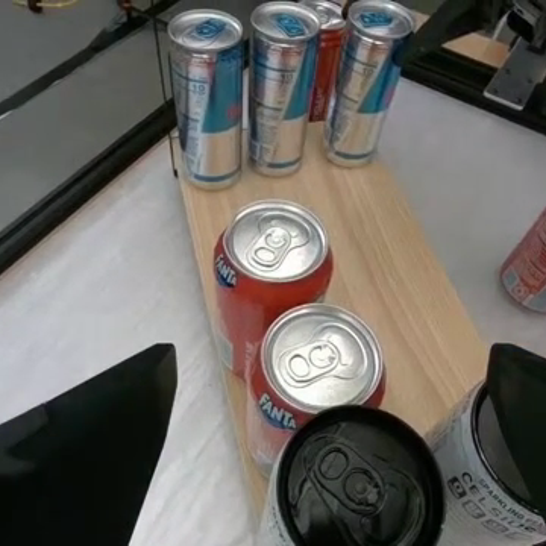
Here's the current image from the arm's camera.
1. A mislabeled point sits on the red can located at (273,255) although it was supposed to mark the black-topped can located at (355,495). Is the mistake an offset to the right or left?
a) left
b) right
a
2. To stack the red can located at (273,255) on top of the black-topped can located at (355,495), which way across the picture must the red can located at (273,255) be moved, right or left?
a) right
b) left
a
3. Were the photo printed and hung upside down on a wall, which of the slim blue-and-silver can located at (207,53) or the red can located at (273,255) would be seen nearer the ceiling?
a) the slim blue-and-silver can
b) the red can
b
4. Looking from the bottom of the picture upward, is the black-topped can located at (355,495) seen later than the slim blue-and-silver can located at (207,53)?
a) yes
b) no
b
